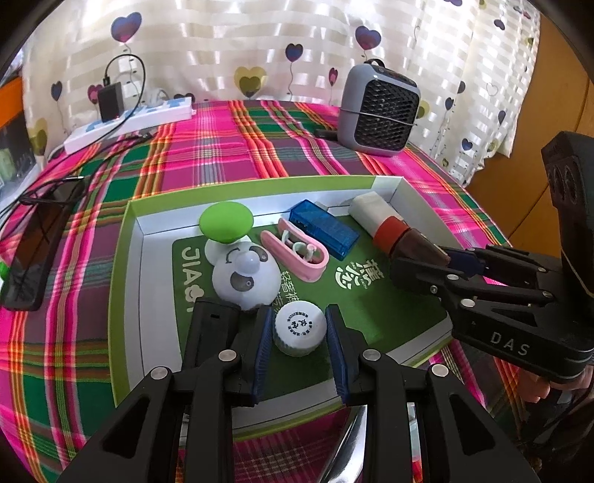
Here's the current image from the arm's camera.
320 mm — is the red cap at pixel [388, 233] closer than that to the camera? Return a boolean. True
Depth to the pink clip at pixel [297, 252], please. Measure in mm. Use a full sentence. Relative to the camera, the pink clip at pixel [297, 252] sits at a depth of 153 mm.
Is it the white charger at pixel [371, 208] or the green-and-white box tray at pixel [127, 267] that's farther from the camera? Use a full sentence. Of the pair the white charger at pixel [371, 208] and the green-and-white box tray at pixel [127, 267], the one farther out is the white charger.
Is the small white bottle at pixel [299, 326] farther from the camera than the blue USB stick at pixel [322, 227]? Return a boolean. False
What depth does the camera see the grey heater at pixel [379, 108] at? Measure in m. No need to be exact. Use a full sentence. The depth of the grey heater at pixel [379, 108] is 0.24 m.
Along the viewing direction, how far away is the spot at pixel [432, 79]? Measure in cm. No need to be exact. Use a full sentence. Measured from the camera, the spot at pixel [432, 79] is 42 cm away.
